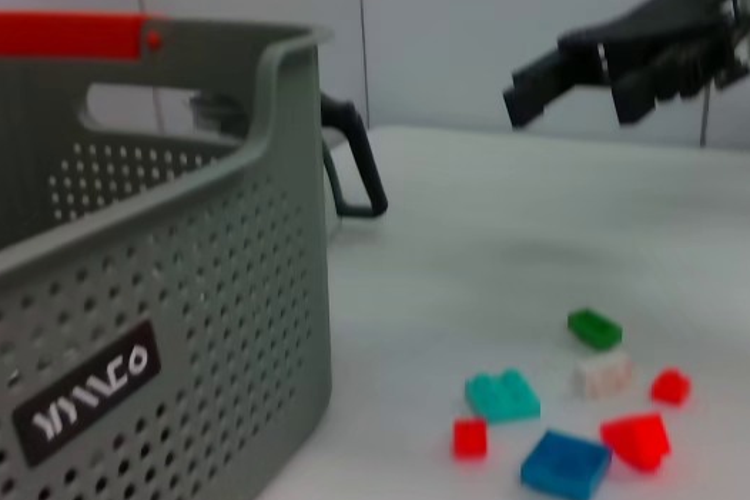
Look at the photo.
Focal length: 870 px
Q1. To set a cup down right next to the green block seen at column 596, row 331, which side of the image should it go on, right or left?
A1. Right.

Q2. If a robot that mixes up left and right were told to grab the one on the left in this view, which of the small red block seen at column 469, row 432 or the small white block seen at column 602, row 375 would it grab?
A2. The small white block.

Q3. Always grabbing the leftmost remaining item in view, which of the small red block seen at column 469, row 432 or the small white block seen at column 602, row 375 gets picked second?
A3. The small white block.

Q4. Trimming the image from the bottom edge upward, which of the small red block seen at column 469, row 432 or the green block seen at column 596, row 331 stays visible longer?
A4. The green block.

